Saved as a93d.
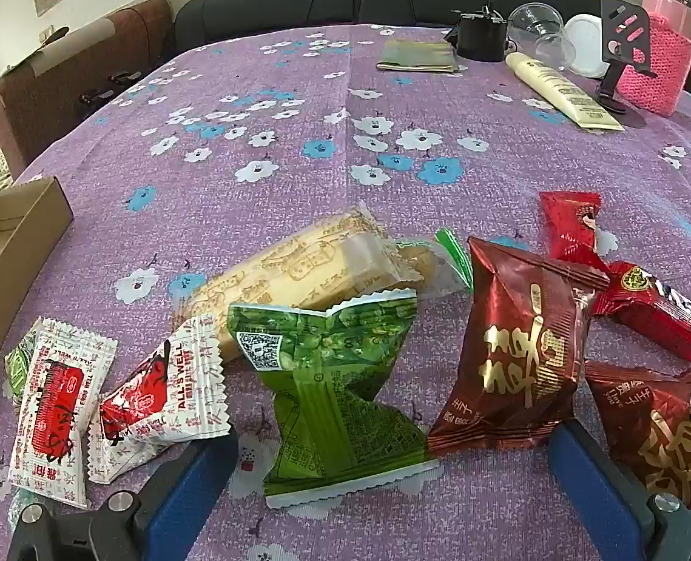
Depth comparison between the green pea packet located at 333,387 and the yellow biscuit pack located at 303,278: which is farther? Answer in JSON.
{"answer": "yellow biscuit pack"}
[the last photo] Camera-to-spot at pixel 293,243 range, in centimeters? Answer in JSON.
{"answer_cm": 13.6}
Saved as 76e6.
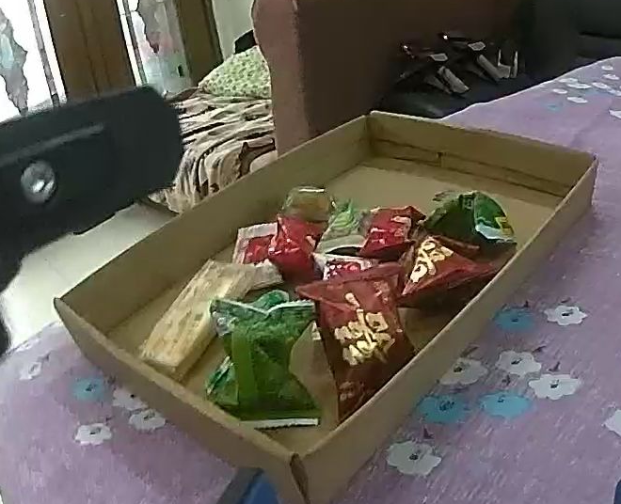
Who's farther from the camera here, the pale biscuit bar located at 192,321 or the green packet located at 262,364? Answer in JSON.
{"answer": "pale biscuit bar"}
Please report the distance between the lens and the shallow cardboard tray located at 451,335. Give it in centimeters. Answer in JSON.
{"answer_cm": 23.7}
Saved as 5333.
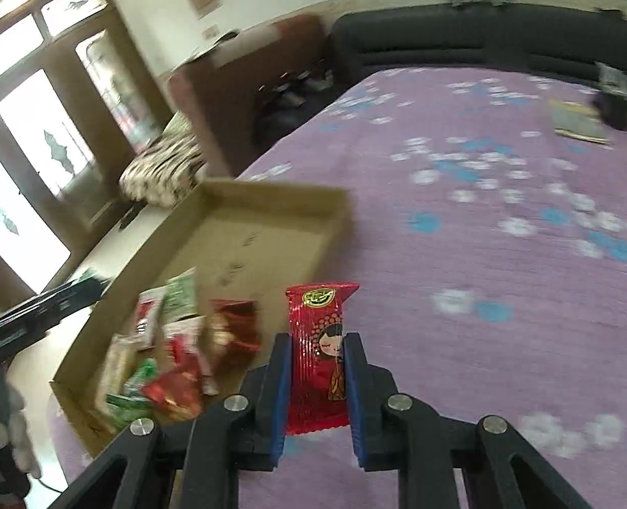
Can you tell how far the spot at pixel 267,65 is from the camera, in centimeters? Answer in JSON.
{"answer_cm": 126.9}
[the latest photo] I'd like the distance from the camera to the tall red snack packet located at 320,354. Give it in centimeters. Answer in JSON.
{"answer_cm": 11.2}
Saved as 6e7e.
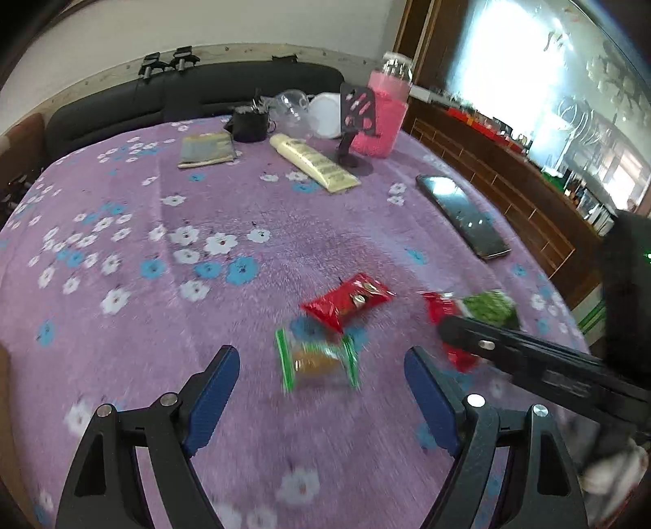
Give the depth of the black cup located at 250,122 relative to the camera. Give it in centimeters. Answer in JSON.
{"answer_cm": 31.7}
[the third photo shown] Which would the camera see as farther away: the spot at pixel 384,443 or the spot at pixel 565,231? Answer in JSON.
{"answer": "spot at pixel 565,231"}
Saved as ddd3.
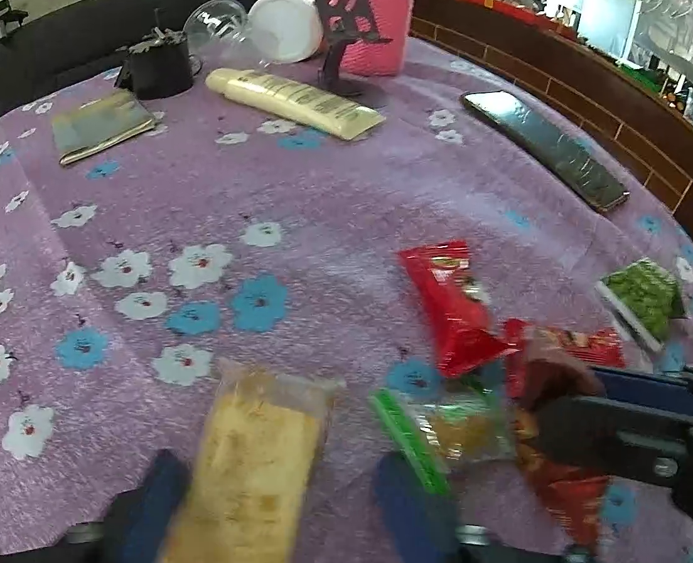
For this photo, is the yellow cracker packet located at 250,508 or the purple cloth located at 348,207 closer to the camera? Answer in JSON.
{"answer": "yellow cracker packet"}
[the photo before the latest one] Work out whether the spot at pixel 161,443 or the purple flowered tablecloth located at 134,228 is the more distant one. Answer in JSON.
{"answer": "purple flowered tablecloth located at 134,228"}
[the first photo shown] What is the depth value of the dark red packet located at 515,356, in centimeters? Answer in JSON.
{"answer_cm": 9.0}
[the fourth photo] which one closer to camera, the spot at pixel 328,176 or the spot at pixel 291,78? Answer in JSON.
{"answer": "spot at pixel 328,176"}
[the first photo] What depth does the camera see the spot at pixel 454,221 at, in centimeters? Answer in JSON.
{"answer_cm": 16.8}
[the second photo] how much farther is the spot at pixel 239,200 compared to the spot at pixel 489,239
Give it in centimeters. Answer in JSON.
{"answer_cm": 9.7}
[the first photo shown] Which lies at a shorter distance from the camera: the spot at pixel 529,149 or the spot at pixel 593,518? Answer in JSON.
{"answer": "spot at pixel 593,518"}
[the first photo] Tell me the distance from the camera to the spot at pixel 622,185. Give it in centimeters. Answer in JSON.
{"answer_cm": 18.0}
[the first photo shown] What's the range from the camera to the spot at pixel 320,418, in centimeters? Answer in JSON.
{"answer_cm": 8.7}
